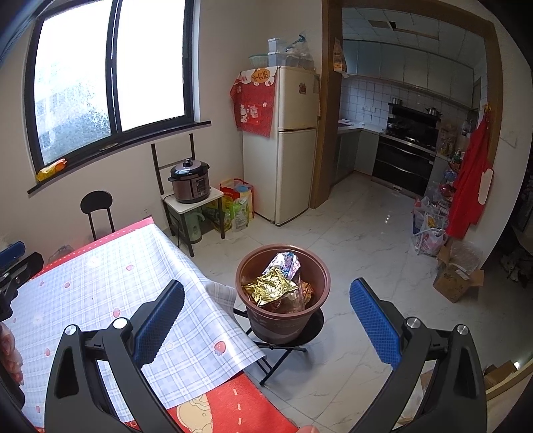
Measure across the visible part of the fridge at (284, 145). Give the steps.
Real size ≈ 65.1 cm
Opposite edges: (242, 142), (315, 148)
Size in the image = √((315 − 242)² + (148 − 142)²) = 73 px
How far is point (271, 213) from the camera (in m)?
1.873
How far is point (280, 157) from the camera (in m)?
1.510
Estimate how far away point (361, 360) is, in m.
0.870
